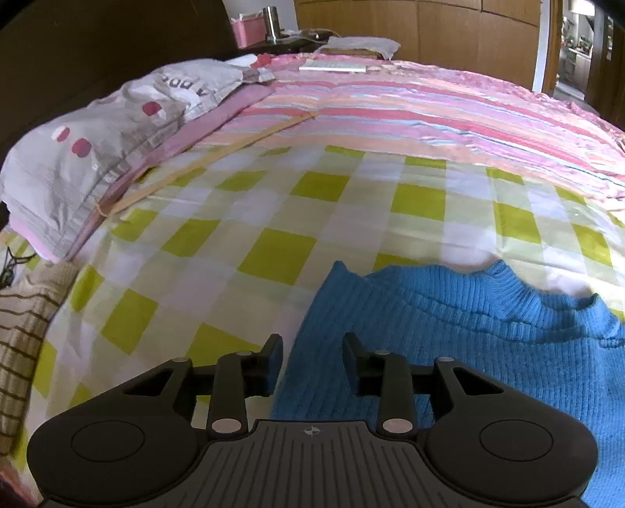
point column 74, row 294 camera distance - 263 millimetres
point column 261, row 49 z distance from camera - 1005 millimetres
point column 88, row 167 distance to camera - 333 millimetres
measured depth of point column 509, row 345 - 170 millimetres
3D dist point column 428, row 464 to point column 88, row 167 - 511 millimetres
